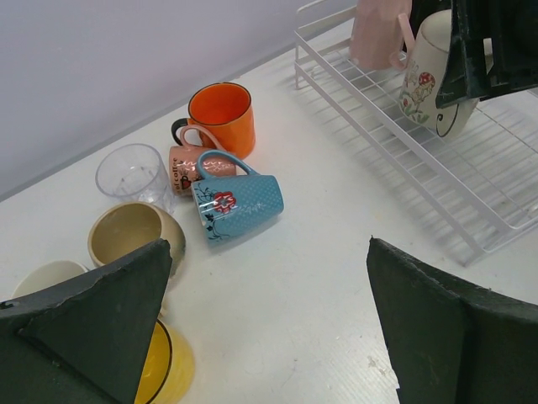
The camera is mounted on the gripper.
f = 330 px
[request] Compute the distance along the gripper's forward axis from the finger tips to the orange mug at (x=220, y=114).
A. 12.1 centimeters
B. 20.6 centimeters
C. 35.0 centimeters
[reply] C. 35.0 centimeters
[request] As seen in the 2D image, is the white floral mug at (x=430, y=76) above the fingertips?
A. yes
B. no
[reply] A. yes
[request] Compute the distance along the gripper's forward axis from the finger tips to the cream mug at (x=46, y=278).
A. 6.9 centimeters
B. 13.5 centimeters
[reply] A. 6.9 centimeters
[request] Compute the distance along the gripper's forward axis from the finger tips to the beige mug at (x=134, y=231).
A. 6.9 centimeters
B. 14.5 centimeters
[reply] B. 14.5 centimeters
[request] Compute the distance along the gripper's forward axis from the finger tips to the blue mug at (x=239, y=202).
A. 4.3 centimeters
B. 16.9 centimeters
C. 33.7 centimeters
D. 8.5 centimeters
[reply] B. 16.9 centimeters
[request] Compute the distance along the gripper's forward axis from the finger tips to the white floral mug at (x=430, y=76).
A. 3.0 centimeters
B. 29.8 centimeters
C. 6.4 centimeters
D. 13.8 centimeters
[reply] B. 29.8 centimeters
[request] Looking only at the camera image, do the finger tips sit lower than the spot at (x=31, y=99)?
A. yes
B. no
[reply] A. yes
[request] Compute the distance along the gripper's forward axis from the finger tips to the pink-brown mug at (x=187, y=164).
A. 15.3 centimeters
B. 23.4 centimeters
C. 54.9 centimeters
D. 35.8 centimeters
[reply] B. 23.4 centimeters
